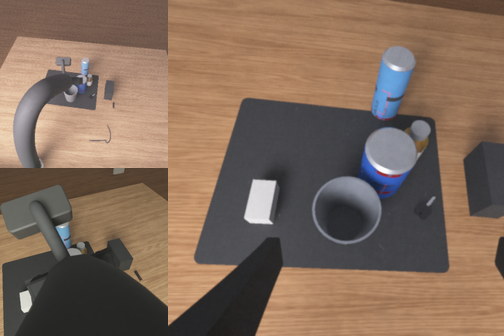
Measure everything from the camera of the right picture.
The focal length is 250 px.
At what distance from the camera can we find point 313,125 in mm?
483

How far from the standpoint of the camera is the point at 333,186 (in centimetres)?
35.0

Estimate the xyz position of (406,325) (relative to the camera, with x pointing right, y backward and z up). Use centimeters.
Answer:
(10.1, -34.6, -22.2)

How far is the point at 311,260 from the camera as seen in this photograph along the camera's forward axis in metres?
0.383

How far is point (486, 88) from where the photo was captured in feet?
1.752

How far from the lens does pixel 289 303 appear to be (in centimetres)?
36.0

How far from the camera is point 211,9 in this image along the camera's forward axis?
1.993 ft

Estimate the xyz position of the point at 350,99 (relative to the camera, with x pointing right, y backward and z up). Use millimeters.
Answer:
(32, -511, 138)

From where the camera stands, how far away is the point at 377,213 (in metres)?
0.325

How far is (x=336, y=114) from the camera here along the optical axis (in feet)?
1.622

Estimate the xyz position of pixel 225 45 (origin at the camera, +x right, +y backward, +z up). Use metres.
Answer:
(-0.225, -0.563, 0.255)

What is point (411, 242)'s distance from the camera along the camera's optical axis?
39.3 centimetres

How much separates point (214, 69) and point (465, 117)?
512 millimetres
